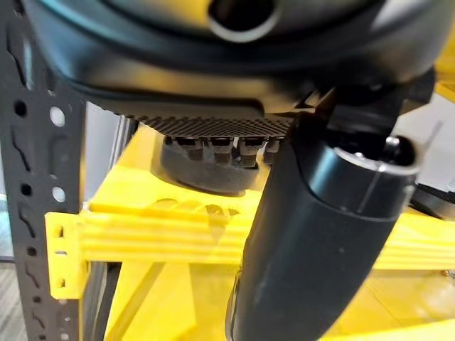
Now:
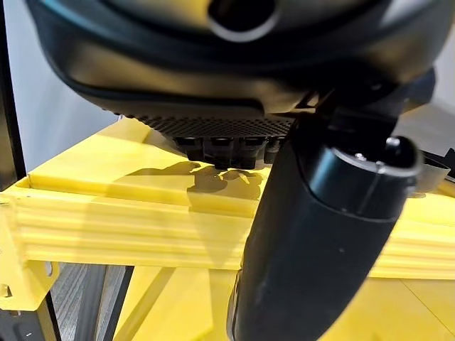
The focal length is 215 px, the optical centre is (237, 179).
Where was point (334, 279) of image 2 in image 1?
on the gripper
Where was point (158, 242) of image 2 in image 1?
[179, 236]
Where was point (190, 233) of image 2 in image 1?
[198, 230]
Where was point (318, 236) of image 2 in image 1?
on the gripper
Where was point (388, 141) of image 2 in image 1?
on the gripper
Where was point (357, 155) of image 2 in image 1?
on the gripper
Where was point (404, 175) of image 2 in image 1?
on the gripper
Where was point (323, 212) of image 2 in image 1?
on the gripper
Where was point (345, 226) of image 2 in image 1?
on the gripper
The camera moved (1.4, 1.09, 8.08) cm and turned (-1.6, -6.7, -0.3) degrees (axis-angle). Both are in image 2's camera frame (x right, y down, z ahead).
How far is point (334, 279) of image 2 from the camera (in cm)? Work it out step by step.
Match in image 1: it moves with the camera, so can't triangulate
Depth ≈ 5.8 cm
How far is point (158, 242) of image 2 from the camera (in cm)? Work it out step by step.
Match in image 1: (179, 236)
Lens distortion: small
Corrected for the turn = (179, 236) rotated by (1.6, 6.7, 0.3) degrees = (205, 228)
Disparity in x = 205 - 158 = 47 px
Pixels from centre = 205 - 237 = -32 px
Depth = (focal length * move right - pixels from centre * move ahead) / disparity = (215 * 1.4 - (-32) * 8.08) / 47 = (301 - (-258.56)) / 47 = 559.56 / 47 = 11.9 cm
